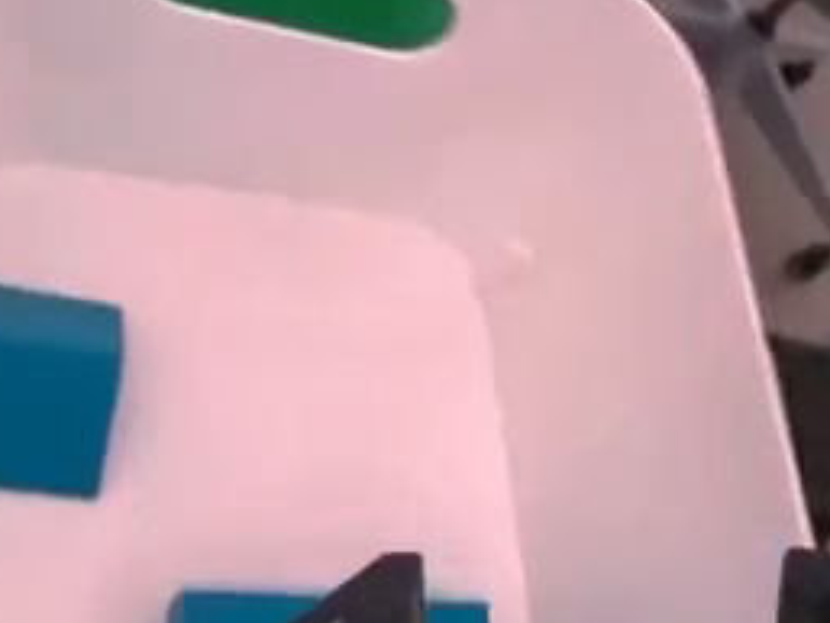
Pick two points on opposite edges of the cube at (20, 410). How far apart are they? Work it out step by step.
Physical span: about 3.4 cm
Endpoints: (10, 488), (37, 293)
Span in pixels = sqrt((37 - 10)^2 + (488 - 293)^2) = 197 px
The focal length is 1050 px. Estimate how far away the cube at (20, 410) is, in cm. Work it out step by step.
Depth = focal length * physical span / span in pixels = 1050 * 3.4 / 197 = 18.1 cm
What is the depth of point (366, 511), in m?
0.205
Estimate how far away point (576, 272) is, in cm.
21.8
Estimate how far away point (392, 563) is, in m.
0.102
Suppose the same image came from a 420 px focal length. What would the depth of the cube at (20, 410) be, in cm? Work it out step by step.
Depth = focal length * physical span / span in pixels = 420 * 3.4 / 197 = 7.2 cm
